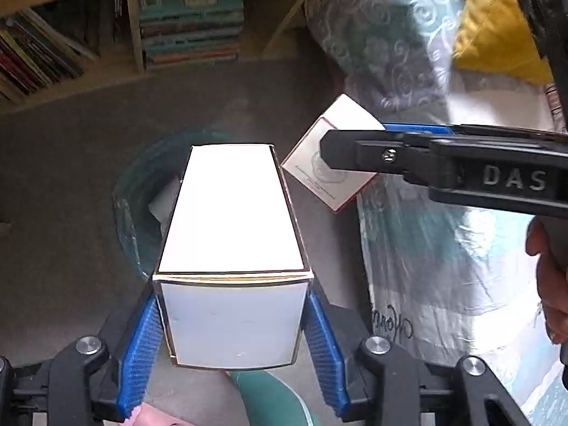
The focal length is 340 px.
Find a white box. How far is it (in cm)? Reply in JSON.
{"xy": [233, 277], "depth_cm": 9.8}
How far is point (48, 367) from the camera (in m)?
0.071
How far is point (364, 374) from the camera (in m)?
0.069
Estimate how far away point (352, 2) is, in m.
0.490
